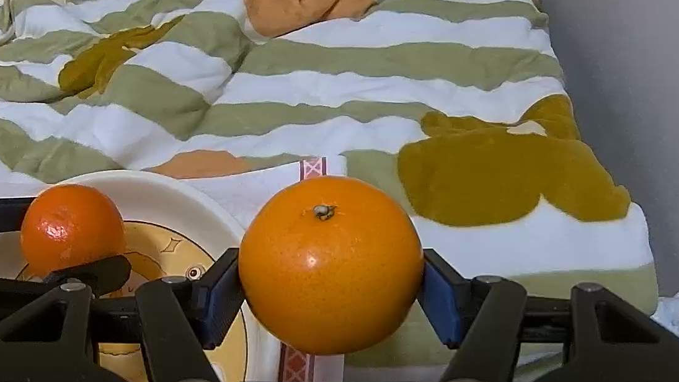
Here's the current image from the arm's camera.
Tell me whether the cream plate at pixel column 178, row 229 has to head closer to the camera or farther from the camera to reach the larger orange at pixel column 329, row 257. closer
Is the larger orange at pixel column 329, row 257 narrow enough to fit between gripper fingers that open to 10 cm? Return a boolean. true
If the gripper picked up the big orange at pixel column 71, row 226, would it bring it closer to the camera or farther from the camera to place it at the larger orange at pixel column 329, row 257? closer
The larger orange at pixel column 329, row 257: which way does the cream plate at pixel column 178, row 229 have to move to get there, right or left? right
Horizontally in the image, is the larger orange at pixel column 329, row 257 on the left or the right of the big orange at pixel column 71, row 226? right
